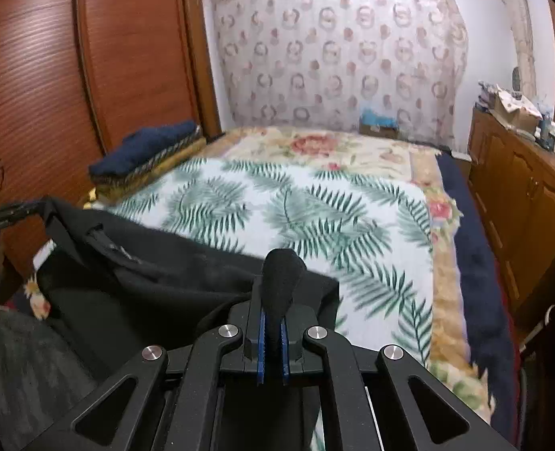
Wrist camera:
<question>Would you say the spot at pixel (141, 44) sits under 2000 millimeters away from the camera?
(1) Yes
(2) No</question>
<answer>(1) Yes</answer>
<question>For this image, determine the depth of the spot at pixel (328, 116).
(1) 1195 millimeters
(2) 2037 millimeters
(3) 412 millimeters
(4) 702 millimeters</question>
<answer>(2) 2037 millimeters</answer>
<question>Is the spot at pixel (255, 176) less than 1100 millimeters from the camera?
(1) Yes
(2) No</question>
<answer>(1) Yes</answer>
<question>I'd like to know the distance between the spot at pixel (141, 44) and the spot at pixel (451, 91).
(1) 4552 millimeters
(2) 2205 millimeters
(3) 19386 millimeters
(4) 9394 millimeters</question>
<answer>(2) 2205 millimeters</answer>
